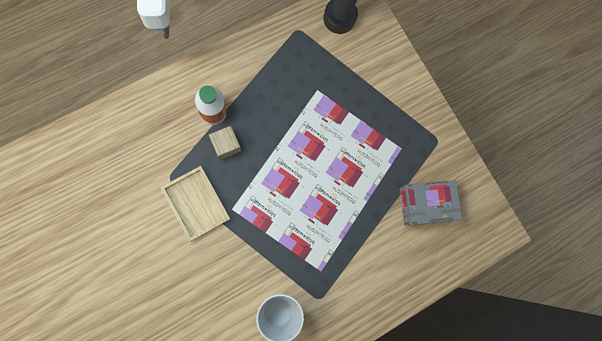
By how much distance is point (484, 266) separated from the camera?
960 millimetres

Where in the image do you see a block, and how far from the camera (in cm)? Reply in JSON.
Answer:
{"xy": [225, 143], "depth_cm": 90.1}

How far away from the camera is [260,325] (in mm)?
831

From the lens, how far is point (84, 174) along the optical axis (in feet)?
2.993

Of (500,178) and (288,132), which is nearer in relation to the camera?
(288,132)

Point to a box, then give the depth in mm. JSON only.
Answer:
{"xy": [430, 202], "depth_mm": 917}

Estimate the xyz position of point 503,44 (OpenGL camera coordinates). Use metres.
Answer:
(0.823, 0.512, -1.948)

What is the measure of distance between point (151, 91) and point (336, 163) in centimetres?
39.3

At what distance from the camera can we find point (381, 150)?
0.975 m

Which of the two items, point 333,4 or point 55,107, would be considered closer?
point 333,4

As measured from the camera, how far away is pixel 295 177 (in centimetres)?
94.9

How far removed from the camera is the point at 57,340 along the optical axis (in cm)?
86.3

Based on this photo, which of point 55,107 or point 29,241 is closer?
point 29,241

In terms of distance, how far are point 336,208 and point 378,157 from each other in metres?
0.137

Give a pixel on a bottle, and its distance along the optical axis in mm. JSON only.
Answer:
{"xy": [211, 105], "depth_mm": 854}

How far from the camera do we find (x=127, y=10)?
1818mm

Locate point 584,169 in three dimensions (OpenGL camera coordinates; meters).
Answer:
(1.122, 0.004, -1.897)

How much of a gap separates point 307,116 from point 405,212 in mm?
272

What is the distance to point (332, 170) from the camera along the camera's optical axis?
0.959 metres

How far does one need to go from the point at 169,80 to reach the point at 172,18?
98.7cm
